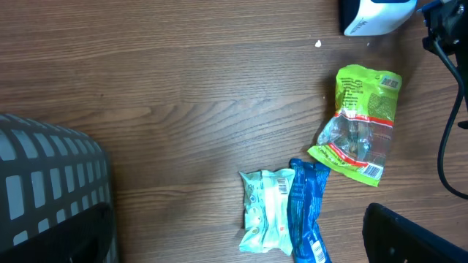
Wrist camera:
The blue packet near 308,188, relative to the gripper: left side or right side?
Right for the blue packet near 308,188.
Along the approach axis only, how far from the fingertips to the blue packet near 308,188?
Around 8.3 in to go.
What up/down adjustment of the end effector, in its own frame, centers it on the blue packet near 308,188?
It's 6.3 in down in the gripper's frame.
